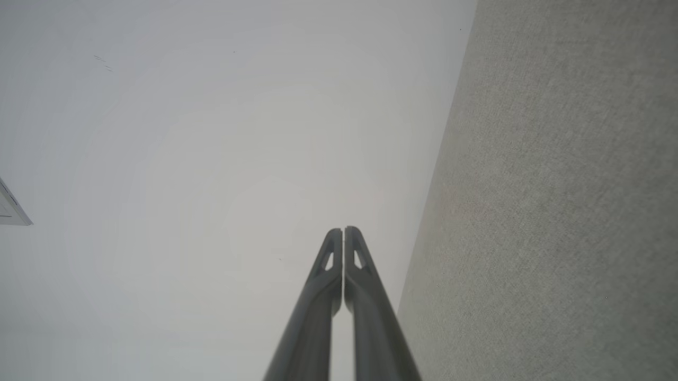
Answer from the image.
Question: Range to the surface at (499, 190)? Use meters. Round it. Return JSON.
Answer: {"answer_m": 0.22}

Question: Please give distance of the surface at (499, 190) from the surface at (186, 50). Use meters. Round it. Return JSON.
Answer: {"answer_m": 0.49}

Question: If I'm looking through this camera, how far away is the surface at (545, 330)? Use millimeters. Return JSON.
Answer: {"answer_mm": 168}

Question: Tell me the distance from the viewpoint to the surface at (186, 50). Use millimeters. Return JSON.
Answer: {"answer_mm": 414}

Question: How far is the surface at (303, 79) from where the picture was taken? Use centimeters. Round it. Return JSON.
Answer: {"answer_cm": 45}

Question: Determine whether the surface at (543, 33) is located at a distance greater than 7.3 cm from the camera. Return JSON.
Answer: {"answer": true}

